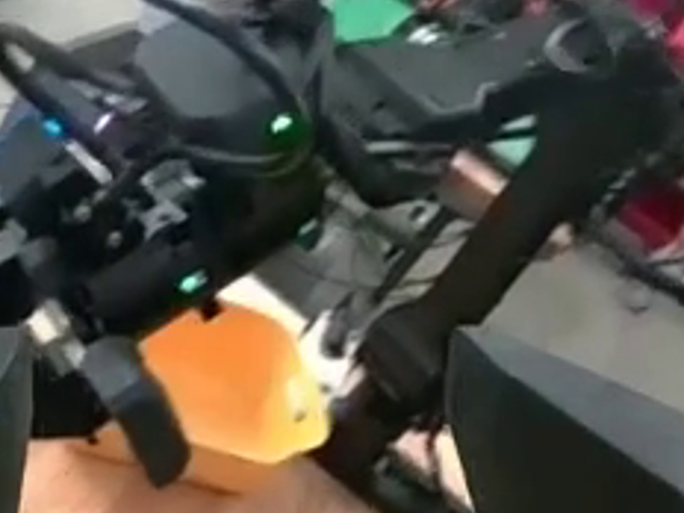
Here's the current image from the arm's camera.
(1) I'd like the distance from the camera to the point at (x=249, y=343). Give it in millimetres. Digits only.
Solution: 807
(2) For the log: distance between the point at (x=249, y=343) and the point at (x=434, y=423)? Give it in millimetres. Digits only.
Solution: 166
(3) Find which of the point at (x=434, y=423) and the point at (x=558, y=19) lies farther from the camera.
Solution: point at (x=434, y=423)
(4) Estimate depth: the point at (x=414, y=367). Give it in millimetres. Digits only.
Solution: 780
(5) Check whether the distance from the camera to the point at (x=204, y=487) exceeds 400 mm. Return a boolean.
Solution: True
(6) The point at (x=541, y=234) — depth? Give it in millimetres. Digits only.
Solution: 703
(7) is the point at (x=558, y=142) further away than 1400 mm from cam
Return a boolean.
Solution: False
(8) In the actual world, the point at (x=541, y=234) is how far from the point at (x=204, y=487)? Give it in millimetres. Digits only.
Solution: 306
